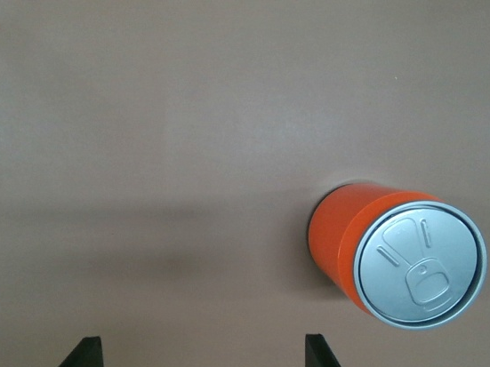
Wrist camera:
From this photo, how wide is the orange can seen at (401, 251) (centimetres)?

16.5 cm.

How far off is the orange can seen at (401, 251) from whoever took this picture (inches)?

16.5 in.

